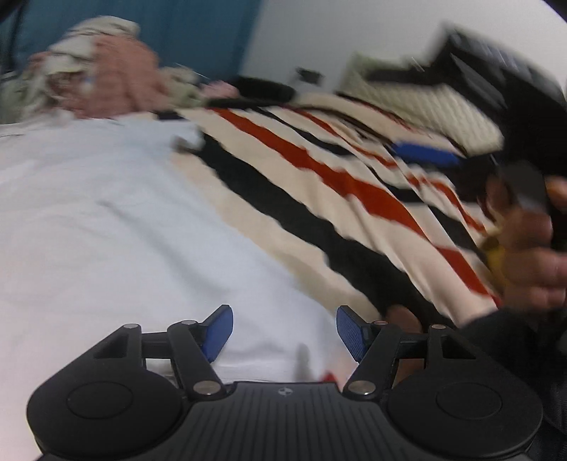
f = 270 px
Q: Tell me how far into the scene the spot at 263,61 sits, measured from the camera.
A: 5 ft
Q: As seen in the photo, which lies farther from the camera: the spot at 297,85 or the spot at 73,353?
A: the spot at 297,85
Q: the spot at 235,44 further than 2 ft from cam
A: yes
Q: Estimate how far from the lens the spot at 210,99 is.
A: 4 ft
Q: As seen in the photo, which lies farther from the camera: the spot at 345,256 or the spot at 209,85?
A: the spot at 209,85
